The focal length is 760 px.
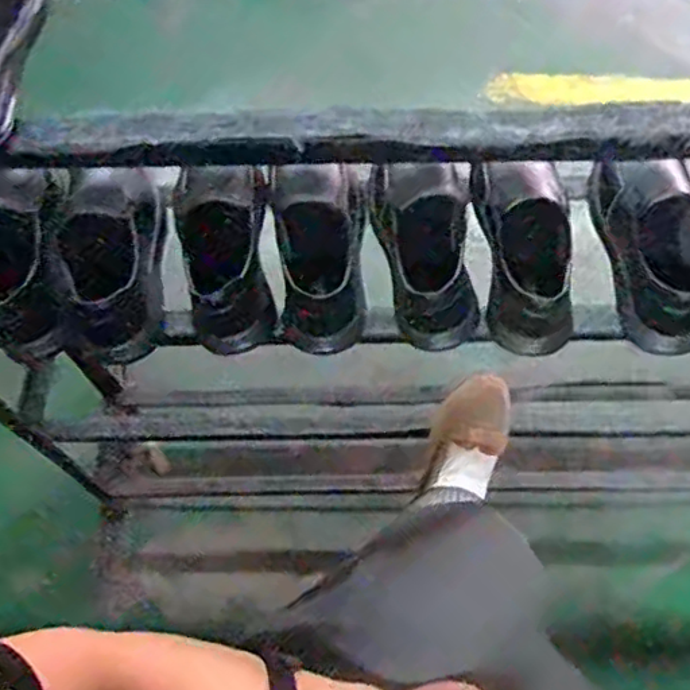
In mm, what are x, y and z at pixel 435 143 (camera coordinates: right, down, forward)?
(64, -141, 531)

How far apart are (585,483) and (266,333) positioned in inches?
31.80

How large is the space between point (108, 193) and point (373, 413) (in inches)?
29.27

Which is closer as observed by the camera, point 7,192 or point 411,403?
point 7,192

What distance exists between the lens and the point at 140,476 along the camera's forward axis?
1.44 metres

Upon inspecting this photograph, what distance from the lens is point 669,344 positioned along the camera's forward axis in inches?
29.13

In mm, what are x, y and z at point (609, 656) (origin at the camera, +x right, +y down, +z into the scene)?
(486, 572, 1401)

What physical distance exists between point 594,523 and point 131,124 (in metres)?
1.14

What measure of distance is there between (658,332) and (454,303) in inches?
7.84

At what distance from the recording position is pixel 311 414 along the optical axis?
1479mm

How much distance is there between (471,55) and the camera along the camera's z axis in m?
2.26

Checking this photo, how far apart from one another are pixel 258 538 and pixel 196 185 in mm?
862

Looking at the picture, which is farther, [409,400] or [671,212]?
[409,400]

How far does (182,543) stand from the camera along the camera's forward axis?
1.47 m

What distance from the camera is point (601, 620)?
1410 mm

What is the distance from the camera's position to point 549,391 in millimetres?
1433

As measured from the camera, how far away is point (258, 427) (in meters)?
1.48

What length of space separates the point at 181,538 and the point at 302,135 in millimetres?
1108

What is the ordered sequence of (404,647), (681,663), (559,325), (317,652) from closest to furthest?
1. (317,652)
2. (404,647)
3. (559,325)
4. (681,663)

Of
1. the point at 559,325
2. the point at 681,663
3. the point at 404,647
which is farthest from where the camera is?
the point at 681,663

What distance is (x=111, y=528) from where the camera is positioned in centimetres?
144.1

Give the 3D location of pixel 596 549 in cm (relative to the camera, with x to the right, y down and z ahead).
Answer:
(46.0, 37.4, 139.5)
